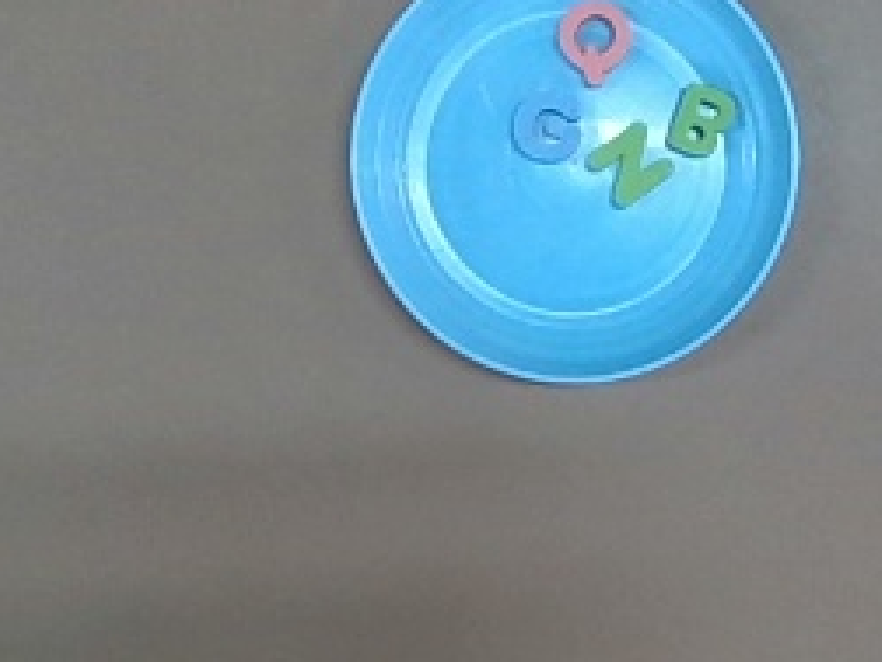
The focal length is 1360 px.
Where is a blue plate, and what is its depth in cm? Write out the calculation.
Pixel: (575, 124)
Endpoints: (351, 157), (796, 157)
Apparent size = 796 - 351 = 445 px
True size ≈ 19.7 cm
Depth = focal length × true size / apparent size = 1360 × 19.7 / 445 = 60.2 cm
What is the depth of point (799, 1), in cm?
61.4
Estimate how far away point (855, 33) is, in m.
0.615
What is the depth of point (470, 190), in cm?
61.7
